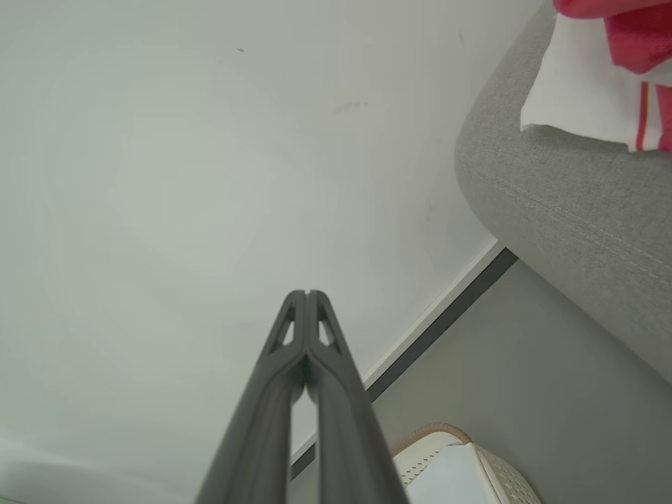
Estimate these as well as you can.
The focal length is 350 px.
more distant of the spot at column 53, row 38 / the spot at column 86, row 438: The spot at column 86, row 438
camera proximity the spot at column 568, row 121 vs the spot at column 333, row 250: The spot at column 568, row 121
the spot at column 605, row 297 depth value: 24.1 cm
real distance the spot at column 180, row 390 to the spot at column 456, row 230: 66.5 cm
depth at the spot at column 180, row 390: 71.2 cm
